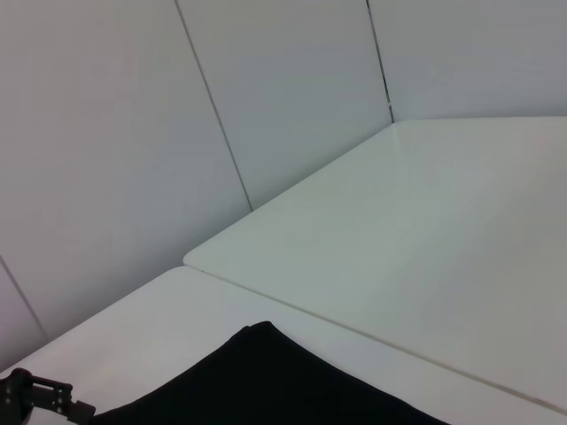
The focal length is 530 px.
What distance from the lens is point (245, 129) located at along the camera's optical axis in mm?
936

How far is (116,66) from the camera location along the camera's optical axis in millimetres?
787

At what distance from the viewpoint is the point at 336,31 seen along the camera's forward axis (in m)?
1.01

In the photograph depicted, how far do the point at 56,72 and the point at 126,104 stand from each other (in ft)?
0.34

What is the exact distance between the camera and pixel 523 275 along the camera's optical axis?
1.825 ft

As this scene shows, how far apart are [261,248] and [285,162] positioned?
251mm

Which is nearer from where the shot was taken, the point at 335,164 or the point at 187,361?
the point at 187,361

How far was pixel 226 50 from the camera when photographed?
0.89 m

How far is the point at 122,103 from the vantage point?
80.2 cm

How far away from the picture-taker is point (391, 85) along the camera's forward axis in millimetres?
1099

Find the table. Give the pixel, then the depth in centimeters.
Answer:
(426, 257), 64.2 centimeters

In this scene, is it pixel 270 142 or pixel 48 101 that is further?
pixel 270 142

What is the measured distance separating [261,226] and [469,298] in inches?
15.91

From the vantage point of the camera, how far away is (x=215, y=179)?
92.0 cm

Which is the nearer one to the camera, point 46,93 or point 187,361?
point 187,361

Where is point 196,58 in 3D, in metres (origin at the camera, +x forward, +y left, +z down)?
(0.857, 0.147, -0.247)

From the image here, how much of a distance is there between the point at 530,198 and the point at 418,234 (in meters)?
0.15

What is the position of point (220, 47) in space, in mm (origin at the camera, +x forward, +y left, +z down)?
(877, 112, -272)
